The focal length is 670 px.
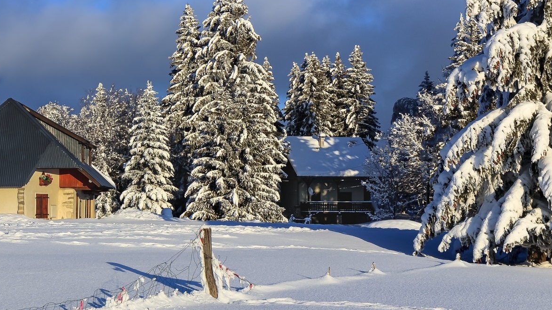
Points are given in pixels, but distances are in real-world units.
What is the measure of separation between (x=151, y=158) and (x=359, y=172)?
55.9 feet

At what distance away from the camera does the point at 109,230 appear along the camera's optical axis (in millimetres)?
28570

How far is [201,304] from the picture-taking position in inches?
488

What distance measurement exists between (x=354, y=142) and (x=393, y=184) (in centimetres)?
1394

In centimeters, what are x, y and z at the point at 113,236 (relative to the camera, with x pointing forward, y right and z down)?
(2629, -650, 327)

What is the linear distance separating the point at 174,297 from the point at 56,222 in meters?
22.5

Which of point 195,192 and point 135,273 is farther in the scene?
point 195,192

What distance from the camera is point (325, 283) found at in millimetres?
15390

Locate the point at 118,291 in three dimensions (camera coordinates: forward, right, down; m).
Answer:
(13.65, -3.25, 2.83)

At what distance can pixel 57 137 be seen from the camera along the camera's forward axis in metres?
41.8

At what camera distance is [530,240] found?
19685 mm

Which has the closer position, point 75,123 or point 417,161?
point 417,161

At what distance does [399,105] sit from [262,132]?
1527 inches

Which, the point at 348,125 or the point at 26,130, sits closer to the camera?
the point at 26,130

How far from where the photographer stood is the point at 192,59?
5479cm

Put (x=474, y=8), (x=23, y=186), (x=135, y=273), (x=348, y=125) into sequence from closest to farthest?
(x=135, y=273), (x=474, y=8), (x=23, y=186), (x=348, y=125)

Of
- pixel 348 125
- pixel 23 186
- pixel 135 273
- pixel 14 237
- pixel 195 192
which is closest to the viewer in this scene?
pixel 135 273

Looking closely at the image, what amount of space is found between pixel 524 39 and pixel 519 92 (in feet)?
5.39

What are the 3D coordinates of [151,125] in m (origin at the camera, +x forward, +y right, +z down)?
(47.63, -8.96, -2.15)

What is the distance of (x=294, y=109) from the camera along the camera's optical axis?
2813 inches

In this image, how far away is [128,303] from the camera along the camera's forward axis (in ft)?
38.2

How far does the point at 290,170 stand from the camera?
55722 mm

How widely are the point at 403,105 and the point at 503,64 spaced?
200ft
